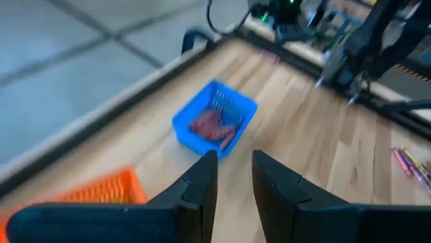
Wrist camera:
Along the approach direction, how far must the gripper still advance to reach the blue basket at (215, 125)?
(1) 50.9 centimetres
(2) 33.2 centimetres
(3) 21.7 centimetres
(2)
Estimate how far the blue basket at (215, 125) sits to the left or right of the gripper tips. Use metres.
0.014 metres to the left
